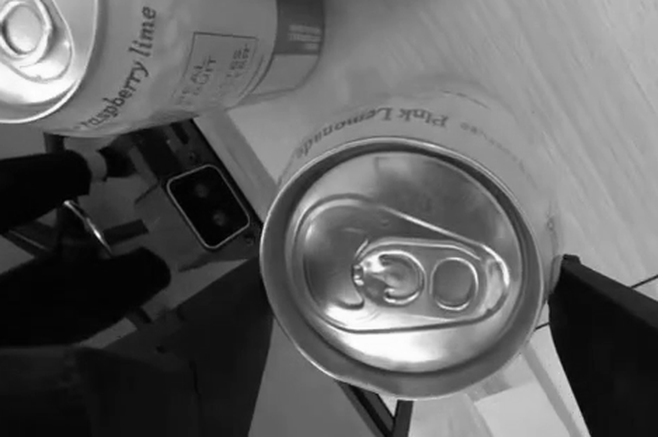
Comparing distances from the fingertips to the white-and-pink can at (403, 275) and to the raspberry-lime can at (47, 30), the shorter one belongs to the white-and-pink can.
